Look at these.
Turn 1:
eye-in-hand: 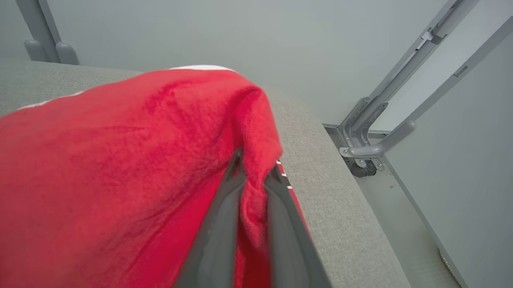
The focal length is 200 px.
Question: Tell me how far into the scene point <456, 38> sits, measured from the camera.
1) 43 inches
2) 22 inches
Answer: 2

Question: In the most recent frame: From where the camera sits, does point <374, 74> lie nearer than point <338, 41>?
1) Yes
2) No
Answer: 2

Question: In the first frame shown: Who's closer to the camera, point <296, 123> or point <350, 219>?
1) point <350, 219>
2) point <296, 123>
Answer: 1

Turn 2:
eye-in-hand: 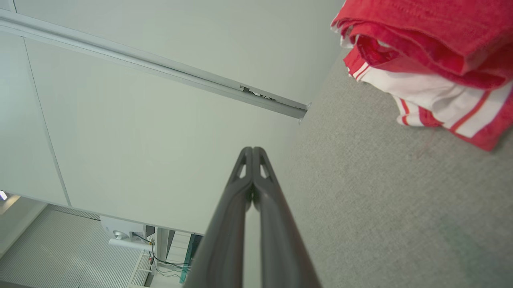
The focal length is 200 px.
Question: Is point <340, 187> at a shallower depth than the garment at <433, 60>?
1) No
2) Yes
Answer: 1

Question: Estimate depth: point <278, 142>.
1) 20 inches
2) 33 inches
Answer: 2

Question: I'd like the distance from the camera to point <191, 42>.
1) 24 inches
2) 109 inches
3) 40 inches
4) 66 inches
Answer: 1

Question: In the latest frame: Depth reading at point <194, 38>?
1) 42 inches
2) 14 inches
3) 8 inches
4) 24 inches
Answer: 4

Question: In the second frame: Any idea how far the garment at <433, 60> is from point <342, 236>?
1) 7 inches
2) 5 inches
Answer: 1

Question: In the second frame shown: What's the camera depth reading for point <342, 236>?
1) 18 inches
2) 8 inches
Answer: 2

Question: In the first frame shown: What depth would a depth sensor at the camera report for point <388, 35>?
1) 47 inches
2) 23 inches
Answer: 2

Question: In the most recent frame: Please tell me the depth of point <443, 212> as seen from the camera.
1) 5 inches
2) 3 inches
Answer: 1

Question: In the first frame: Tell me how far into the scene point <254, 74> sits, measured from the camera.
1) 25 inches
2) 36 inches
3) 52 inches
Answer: 1

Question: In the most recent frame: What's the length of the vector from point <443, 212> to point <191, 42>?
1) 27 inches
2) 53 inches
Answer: 1

